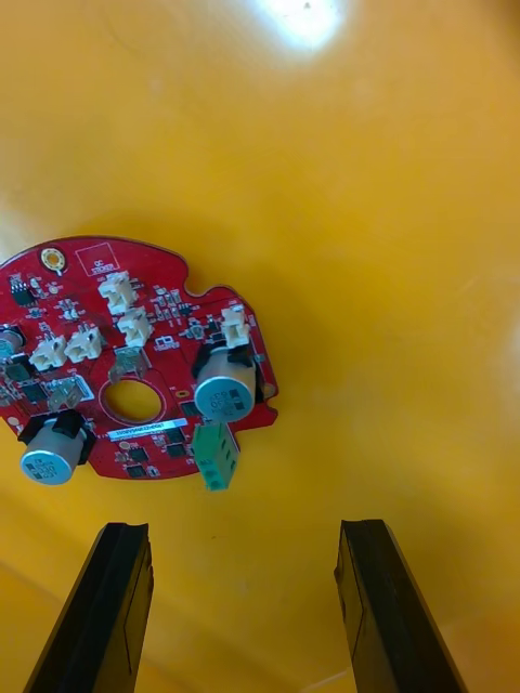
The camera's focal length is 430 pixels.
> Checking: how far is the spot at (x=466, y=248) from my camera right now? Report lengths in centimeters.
Around 11.5 cm
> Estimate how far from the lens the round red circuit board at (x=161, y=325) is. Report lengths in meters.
Around 0.117 m
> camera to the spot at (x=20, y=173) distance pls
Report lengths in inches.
Around 4.6 in
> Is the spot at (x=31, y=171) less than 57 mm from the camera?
No
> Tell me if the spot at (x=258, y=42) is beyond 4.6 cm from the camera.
Yes
